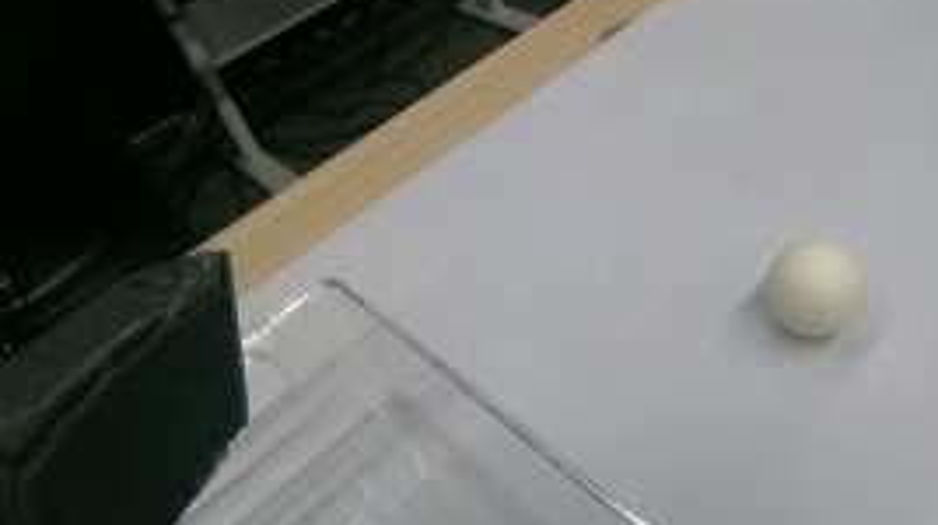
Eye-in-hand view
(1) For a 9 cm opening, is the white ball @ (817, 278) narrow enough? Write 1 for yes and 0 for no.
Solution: 1
